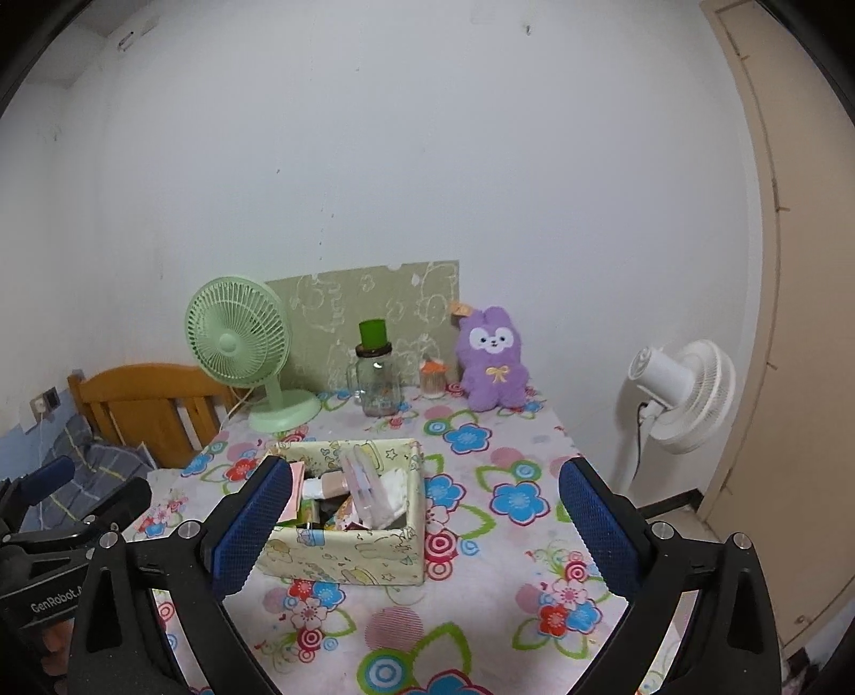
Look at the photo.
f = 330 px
Q1. In the camera image, is it false that the white floor fan @ (690,387) isn't on the purple plush rabbit @ (488,344)'s right?
A1. yes

Q2. If this image were split down the middle into two tiles, which tile would lack the green desk fan @ (235,322), left or right?
A2. right

Q3. If this photo were rotated 180 degrees, would the green desk fan @ (235,322) end up left of centre?
A3. no

Q4. A point one quarter of the way from the white floor fan @ (690,387) toward the purple plush rabbit @ (488,344) lies on which side of the white floor fan @ (690,387), left or right?
A4. left

